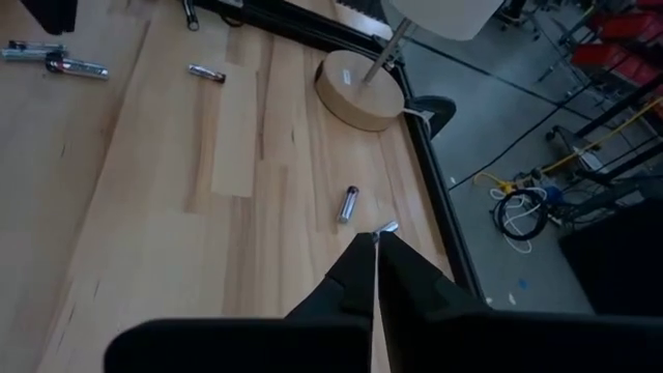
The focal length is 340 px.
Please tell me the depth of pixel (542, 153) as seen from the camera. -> Approximately 2782 millimetres.
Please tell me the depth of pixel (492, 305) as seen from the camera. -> Approximately 1582 millimetres.
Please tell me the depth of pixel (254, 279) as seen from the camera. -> Approximately 304 millimetres.
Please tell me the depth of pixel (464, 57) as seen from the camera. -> Approximately 3202 millimetres.
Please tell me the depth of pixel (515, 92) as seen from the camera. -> Approximately 3273 millimetres.
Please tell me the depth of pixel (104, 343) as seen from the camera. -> Approximately 232 millimetres.
